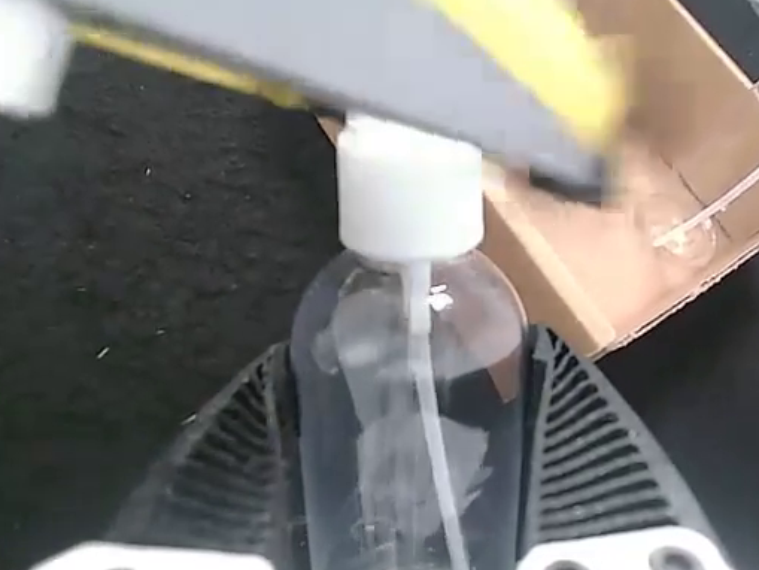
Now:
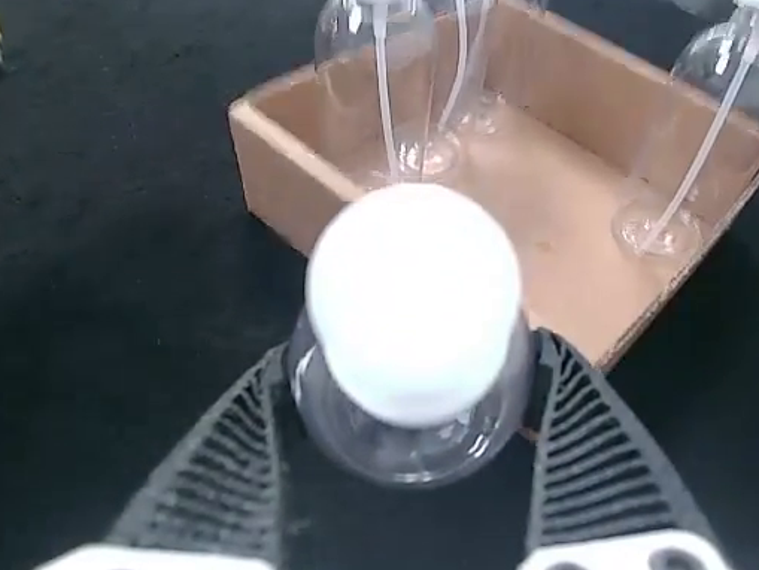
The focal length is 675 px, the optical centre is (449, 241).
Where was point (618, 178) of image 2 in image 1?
[659, 166]
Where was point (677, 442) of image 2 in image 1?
hidden
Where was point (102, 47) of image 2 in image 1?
out of view
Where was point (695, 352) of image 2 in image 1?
[681, 359]
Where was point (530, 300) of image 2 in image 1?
[539, 258]
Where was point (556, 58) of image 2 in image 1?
[639, 21]
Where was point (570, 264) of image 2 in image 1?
[586, 235]
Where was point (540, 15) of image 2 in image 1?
out of view
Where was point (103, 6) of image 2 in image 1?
out of view
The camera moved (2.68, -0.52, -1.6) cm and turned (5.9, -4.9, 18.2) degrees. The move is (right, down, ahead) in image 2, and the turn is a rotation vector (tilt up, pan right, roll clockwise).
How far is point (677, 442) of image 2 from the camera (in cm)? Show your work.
In image 1: hidden, so can't triangulate
Depth ≈ 22.6 cm
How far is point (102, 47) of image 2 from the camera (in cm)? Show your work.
In image 1: out of view, so can't triangulate
Depth ≈ 31.2 cm
